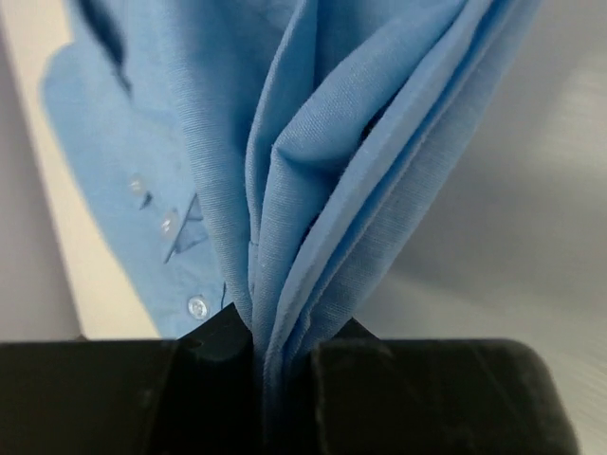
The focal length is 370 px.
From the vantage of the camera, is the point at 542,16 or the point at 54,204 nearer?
the point at 542,16

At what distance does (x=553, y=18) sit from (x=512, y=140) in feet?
0.107

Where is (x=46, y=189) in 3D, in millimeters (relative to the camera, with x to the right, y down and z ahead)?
(-294, -50, 417)

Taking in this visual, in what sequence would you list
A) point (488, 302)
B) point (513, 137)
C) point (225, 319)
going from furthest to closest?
point (488, 302) → point (513, 137) → point (225, 319)

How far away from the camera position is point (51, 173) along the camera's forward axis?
38.9 cm

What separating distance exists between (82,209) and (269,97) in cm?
33.0

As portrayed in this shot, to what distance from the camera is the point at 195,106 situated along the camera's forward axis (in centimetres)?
11.9

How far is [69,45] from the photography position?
242 millimetres

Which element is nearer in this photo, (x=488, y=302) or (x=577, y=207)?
(x=577, y=207)

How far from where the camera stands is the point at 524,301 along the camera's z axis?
0.126 meters

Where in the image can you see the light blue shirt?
(314, 170)

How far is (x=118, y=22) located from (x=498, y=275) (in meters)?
0.232

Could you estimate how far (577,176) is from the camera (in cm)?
10.6

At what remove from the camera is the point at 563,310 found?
11.9 centimetres

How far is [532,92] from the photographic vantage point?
0.348ft

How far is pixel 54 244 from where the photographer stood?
47.5 centimetres

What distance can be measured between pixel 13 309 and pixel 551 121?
1.934ft

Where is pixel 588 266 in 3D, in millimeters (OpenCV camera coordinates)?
(86, 10, 111)
